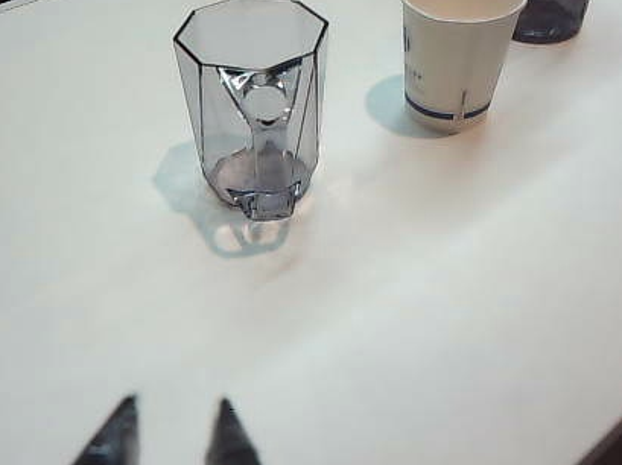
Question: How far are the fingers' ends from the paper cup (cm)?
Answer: Roughly 34.3 centimeters.

